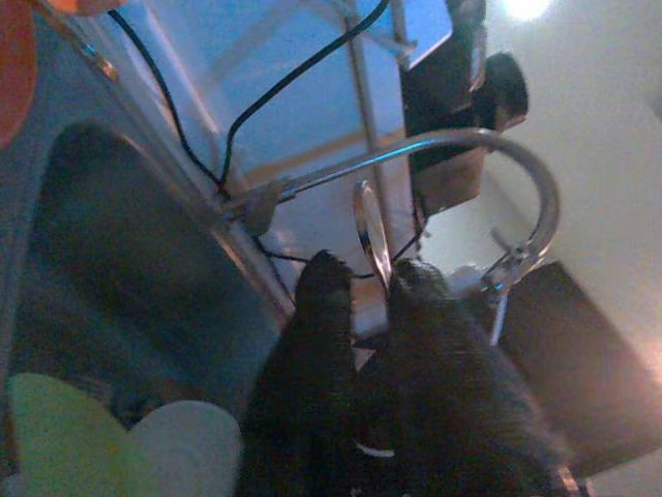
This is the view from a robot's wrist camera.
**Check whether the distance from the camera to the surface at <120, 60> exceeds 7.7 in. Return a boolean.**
True

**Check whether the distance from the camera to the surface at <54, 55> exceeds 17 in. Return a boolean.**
False

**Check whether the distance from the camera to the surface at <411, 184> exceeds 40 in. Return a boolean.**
False

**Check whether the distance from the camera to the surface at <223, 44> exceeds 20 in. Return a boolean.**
False

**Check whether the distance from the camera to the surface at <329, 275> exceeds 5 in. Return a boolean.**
False

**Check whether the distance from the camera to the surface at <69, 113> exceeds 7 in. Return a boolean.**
True

